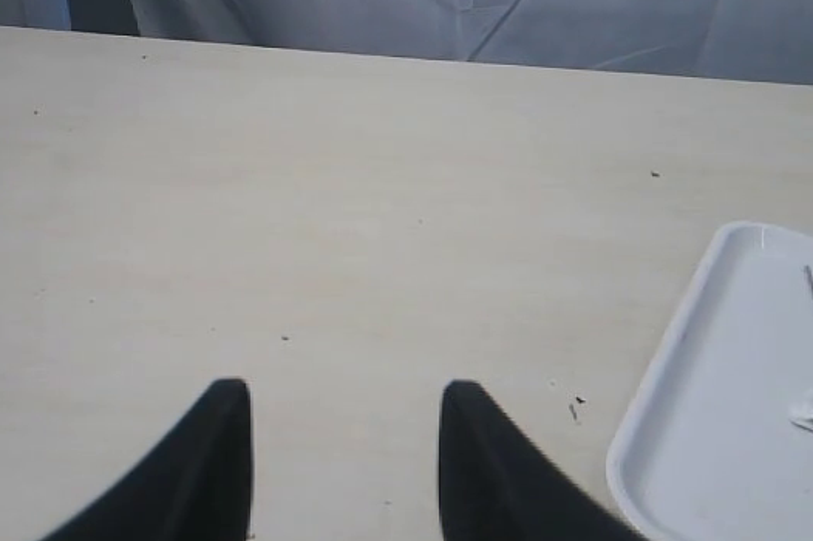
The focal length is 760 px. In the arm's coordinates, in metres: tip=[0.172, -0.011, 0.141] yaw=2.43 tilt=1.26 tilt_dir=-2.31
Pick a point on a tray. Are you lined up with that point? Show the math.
Tray: pixel (668, 421)
Going straight down, the gripper lands: below the image
Offset right in the image ≈ 0.148 m
Offset up in the image ≈ 0.127 m
Image right, in the arm's axes = (cos(yaw), sin(yaw)) = (cos(2.43), sin(2.43)) = (-0.757, 0.653)
Image up, in the arm's axes = (-sin(yaw), cos(yaw)) = (-0.653, -0.757)
Move = offset right × image right + offset up × image up = 0.148 × (-0.757, 0.653) + 0.127 × (-0.653, -0.757) = (-0.195, 0.001) m
New position = tip + move = (0.172, -0.011) + (-0.195, 0.001) = (-0.023, -0.010) m
Distance to move = √((-0.195)² + 0.001²) = 0.195 m
Lined up (within 0.02 m)? 0.195 ≥ 0.02, so no
